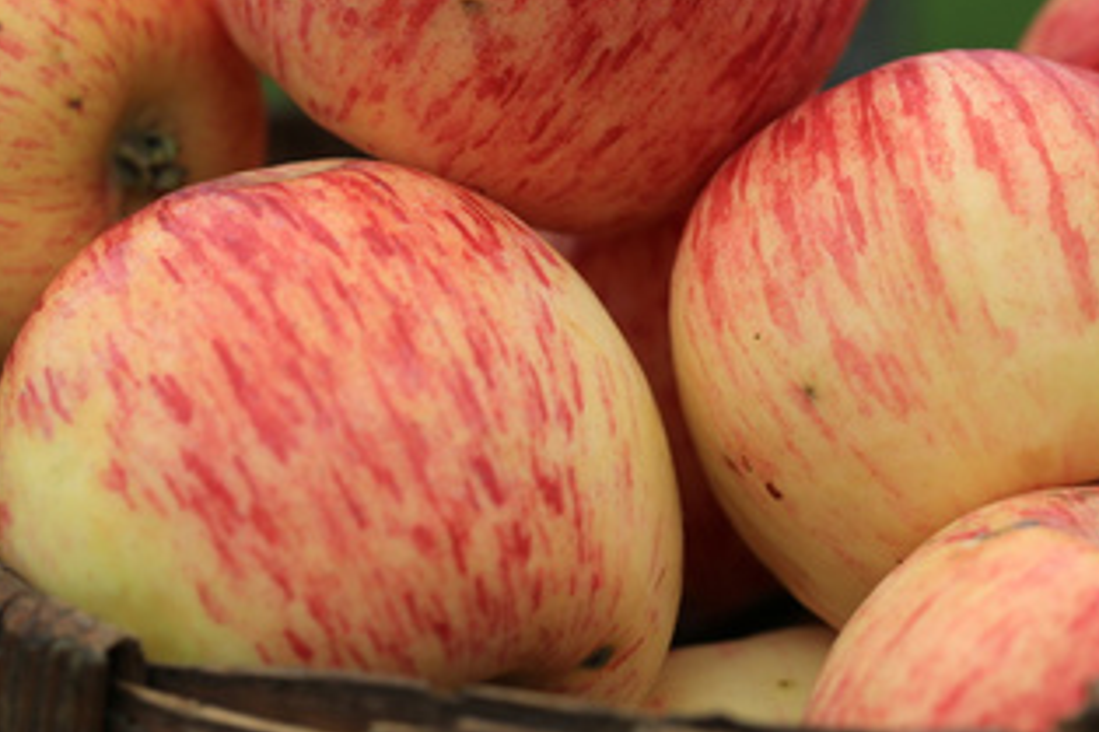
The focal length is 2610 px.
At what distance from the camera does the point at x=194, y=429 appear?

roughly 279 mm

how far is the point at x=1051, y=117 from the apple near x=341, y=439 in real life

roughly 91 mm

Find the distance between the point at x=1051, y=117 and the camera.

roughly 305 mm

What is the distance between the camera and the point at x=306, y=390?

roughly 280 mm

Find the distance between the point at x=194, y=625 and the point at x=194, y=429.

roughly 21 mm

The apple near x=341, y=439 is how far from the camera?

roughly 279 mm

